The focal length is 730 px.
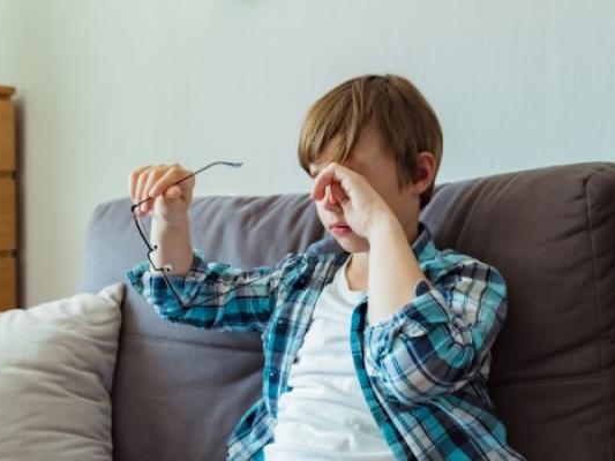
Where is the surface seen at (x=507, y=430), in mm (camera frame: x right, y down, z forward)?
(256, 257, 942)

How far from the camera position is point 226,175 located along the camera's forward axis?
68.0 inches

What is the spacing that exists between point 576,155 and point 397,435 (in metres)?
0.56

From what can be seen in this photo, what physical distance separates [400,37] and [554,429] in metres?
0.77

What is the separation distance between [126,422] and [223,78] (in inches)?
32.4

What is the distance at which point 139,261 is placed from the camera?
137 cm

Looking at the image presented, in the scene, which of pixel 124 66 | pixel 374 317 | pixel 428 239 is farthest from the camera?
pixel 124 66

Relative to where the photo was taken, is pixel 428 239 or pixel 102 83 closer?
pixel 428 239

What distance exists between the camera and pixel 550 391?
0.92m

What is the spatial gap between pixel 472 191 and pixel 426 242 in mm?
124

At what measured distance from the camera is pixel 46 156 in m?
2.29

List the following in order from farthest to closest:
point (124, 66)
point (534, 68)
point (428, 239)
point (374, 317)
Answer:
point (124, 66) → point (534, 68) → point (428, 239) → point (374, 317)

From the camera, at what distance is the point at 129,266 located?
4.57 ft

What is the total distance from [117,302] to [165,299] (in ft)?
0.88

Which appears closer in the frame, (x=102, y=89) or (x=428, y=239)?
(x=428, y=239)

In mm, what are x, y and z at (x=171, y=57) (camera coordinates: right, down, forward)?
(-342, -436, 1831)

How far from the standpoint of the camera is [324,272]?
110 centimetres

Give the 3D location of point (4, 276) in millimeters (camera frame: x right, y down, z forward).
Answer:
(-985, 148, 2360)

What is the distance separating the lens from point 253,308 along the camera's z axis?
3.75 feet

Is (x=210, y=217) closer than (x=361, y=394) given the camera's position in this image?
No

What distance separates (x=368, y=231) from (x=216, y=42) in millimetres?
991

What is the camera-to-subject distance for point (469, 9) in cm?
127

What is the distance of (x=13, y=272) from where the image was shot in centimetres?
238
